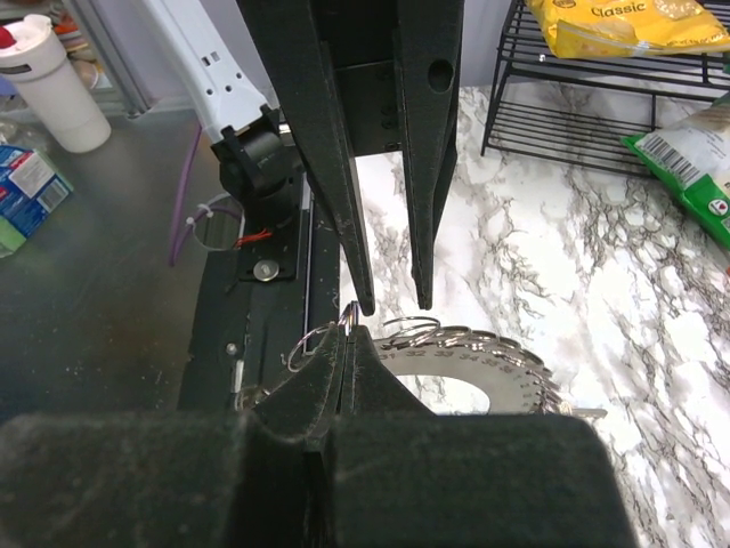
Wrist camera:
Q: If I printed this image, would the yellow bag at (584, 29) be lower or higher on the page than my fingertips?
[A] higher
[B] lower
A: A
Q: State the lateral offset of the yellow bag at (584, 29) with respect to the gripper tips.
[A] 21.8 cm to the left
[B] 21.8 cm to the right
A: B
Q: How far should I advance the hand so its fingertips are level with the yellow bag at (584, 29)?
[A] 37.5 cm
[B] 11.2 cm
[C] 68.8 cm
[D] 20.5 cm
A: A
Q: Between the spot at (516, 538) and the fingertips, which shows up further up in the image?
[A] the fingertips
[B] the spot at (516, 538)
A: A
